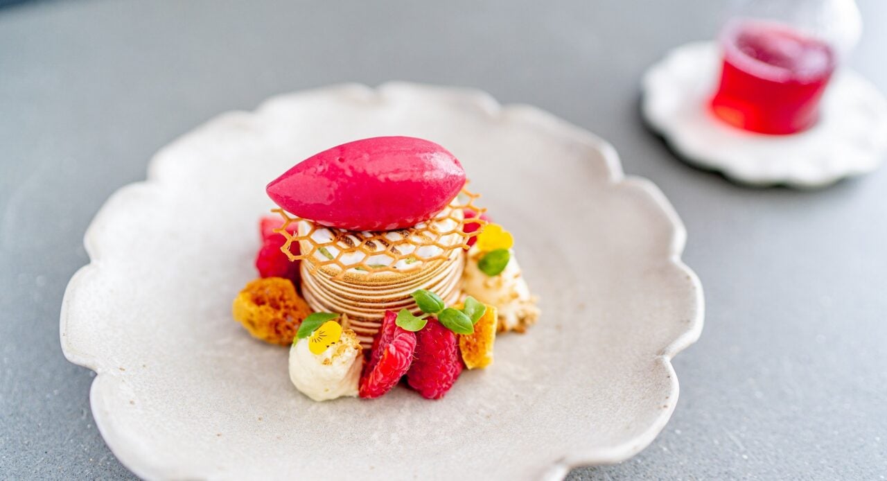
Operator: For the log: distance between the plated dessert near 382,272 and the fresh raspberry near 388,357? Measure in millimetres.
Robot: 28 mm
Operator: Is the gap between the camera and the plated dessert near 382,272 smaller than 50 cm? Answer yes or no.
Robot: yes
